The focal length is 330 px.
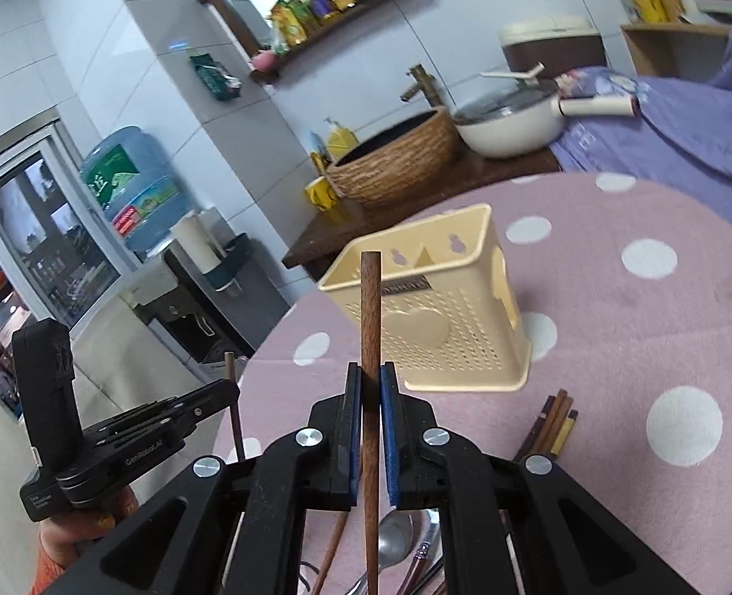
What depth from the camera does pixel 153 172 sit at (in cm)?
82.8

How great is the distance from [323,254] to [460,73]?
2.453ft

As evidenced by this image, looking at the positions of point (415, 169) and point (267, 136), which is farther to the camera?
point (267, 136)

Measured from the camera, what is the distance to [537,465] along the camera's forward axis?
0.065 meters

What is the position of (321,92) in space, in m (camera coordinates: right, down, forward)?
(-0.164, -0.743, 1.042)

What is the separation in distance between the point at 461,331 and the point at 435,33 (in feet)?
3.433

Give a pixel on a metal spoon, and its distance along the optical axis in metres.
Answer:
[396,537], 0.212 metres

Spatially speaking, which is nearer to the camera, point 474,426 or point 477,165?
point 474,426

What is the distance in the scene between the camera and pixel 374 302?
117 millimetres

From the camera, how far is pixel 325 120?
111.6 cm

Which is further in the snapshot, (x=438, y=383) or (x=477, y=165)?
(x=477, y=165)

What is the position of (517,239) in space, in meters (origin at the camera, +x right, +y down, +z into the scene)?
(0.220, -0.083, 0.442)

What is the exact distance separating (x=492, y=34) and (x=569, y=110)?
1.686ft

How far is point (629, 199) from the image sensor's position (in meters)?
0.353

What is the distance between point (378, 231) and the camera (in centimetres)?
81.8

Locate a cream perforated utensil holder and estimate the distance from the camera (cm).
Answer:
(439,310), 24.1 cm

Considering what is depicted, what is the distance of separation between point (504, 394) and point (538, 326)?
8.5 centimetres

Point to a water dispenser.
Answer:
(136,191)

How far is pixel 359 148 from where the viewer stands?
100.9 centimetres

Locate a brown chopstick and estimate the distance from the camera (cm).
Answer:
(370, 310), 11.7 cm

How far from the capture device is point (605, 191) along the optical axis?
39.7 centimetres
